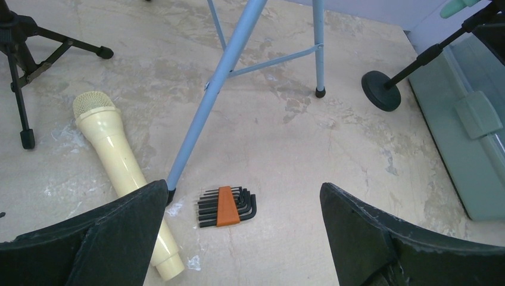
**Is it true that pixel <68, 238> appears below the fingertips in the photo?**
yes

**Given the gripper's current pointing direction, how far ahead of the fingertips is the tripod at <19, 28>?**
0.173 metres

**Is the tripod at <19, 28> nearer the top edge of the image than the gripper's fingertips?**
yes

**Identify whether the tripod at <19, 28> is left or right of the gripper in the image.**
left

